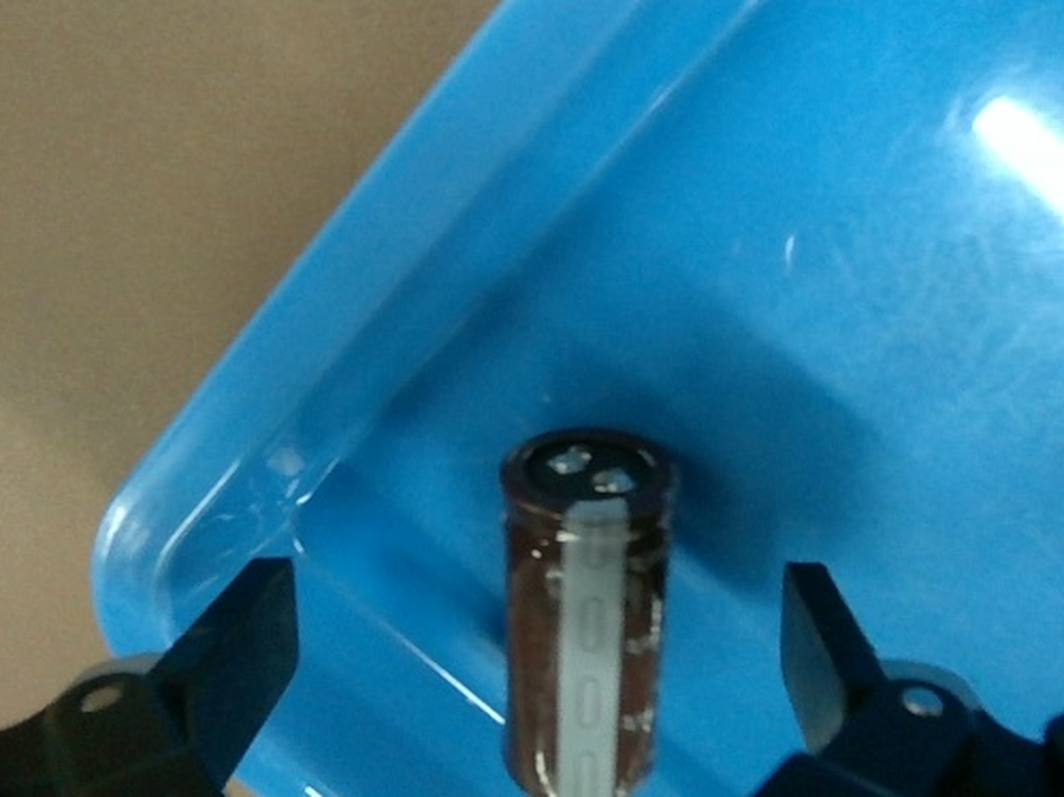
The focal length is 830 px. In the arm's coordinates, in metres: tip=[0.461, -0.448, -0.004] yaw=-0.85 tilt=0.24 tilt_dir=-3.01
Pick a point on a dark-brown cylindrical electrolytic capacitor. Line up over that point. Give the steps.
Dark-brown cylindrical electrolytic capacitor: pixel (585, 608)
Going straight down, the gripper lands at: (539, 607)
Gap right in the picture ≈ 0.014 m
Gap up in the picture ≈ 0.020 m
Picture right, in the arm's axes = (cos(yaw), sin(yaw)) = (cos(-0.85), sin(-0.85)) = (0.660, -0.751)
Picture up, in the arm's axes = (-sin(yaw), cos(yaw)) = (0.751, 0.660)
Move = gap right * picture right + gap up * picture up = 0.014 * (0.660, -0.751) + 0.020 * (0.751, 0.660) = (0.024, 0.003) m
Target = tip + move = (0.461, -0.448) + (0.024, 0.003) = (0.485, -0.445) m
Length of the move = sqrt(0.024^2 + 0.003^2) = 0.024 m
Already lined up (within 0.02 m)? 0.024 >= 0.02, so no
